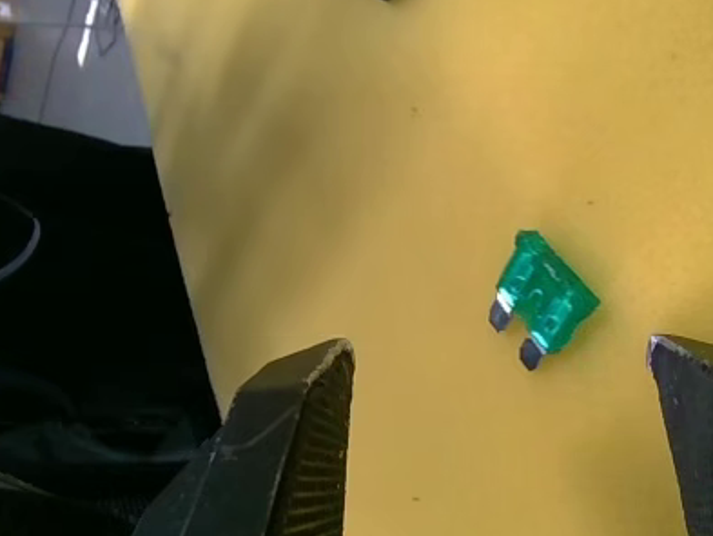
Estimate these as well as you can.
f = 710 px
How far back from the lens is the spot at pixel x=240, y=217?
About 228 mm.

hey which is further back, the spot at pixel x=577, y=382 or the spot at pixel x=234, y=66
The spot at pixel x=234, y=66.

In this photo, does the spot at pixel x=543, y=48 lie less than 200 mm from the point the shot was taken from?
Yes.

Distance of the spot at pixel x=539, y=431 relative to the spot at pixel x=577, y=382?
About 12 mm.

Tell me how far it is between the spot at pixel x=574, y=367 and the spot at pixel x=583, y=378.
About 3 mm.

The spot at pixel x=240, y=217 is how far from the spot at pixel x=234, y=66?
About 50 mm.

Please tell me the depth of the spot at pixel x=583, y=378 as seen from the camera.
About 111 mm.

